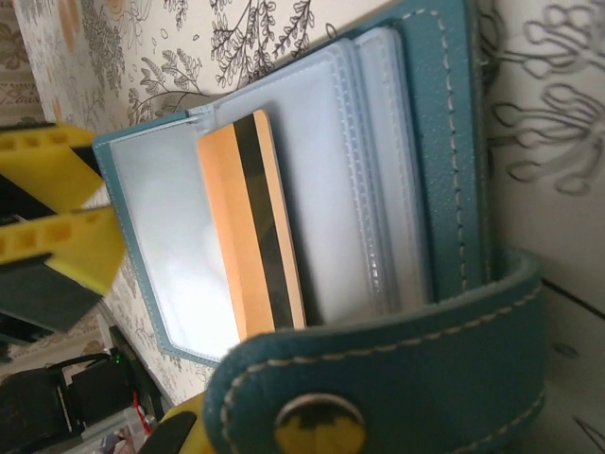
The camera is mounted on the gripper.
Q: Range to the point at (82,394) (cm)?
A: 40.3 cm
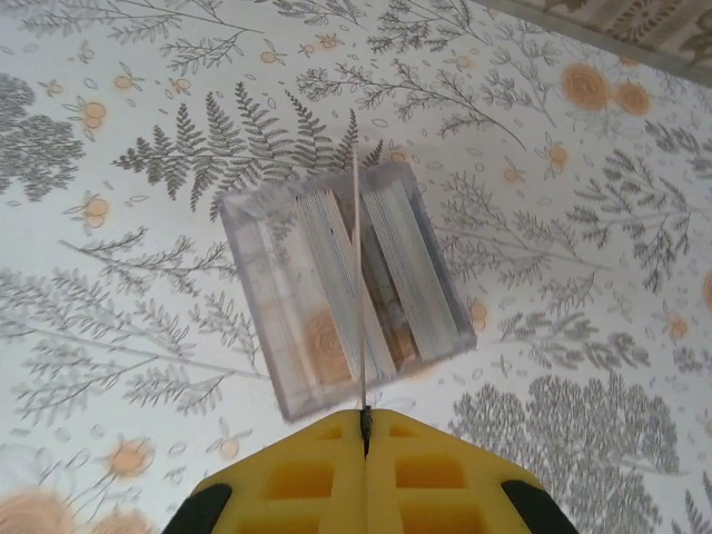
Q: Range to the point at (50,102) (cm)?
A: 24.7 cm
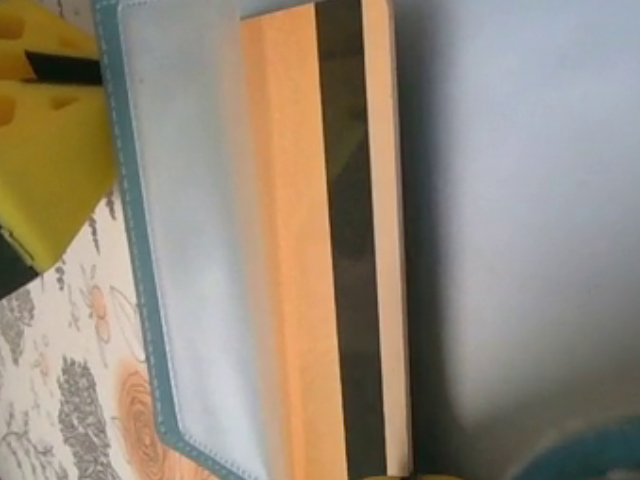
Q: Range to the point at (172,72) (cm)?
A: 14.7 cm
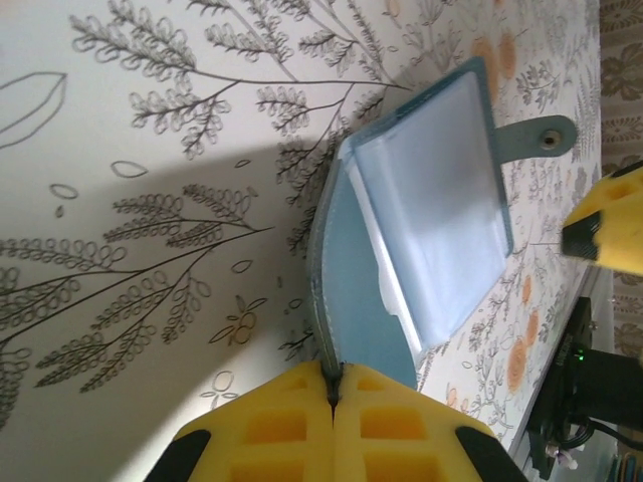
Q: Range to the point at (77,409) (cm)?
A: 7.8 cm
